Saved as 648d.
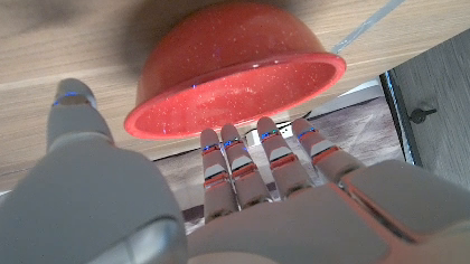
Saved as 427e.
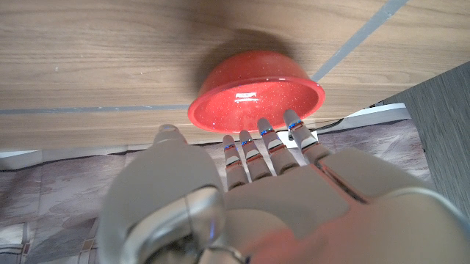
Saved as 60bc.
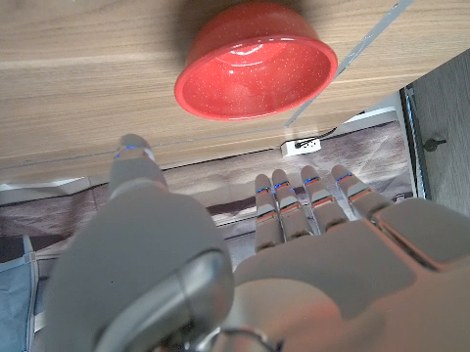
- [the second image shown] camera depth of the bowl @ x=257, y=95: 0.249 meters
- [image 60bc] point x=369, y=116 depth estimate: 0.816 meters
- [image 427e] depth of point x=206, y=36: 0.153 meters
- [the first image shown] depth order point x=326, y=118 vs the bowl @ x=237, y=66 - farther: point x=326, y=118
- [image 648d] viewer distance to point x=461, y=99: 1.511 meters
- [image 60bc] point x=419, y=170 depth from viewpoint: 1.589 meters
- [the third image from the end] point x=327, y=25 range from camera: 0.237 meters
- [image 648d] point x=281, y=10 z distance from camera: 0.152 meters
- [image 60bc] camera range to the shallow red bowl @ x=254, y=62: 0.273 meters
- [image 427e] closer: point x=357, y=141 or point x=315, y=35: point x=315, y=35
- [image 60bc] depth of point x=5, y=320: 0.704 meters
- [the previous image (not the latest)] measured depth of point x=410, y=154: 0.536 meters
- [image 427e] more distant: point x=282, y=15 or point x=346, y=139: point x=346, y=139
